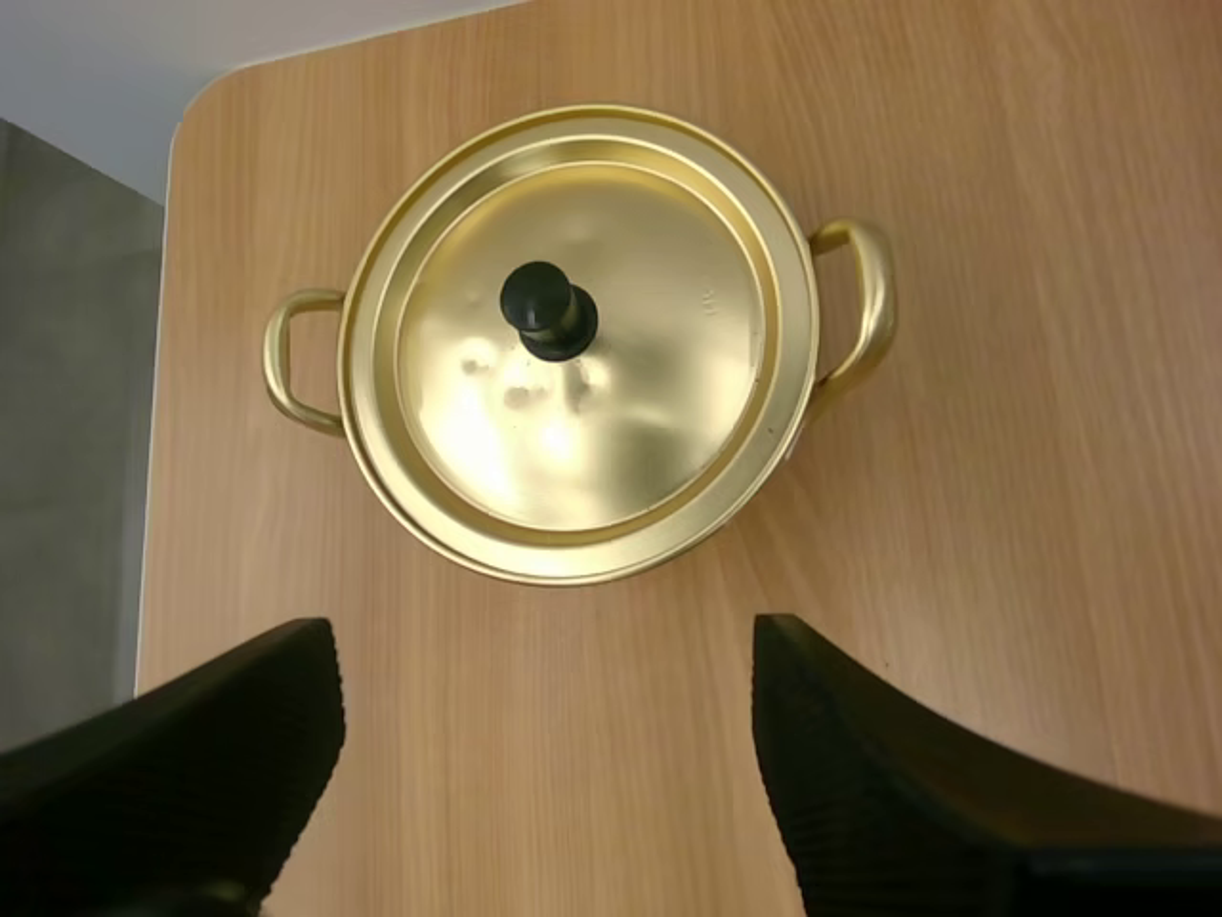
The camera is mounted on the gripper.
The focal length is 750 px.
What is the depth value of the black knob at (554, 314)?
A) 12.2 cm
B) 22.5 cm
B
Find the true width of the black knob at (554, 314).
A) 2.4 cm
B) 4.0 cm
A
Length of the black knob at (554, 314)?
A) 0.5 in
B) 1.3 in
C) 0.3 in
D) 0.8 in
B
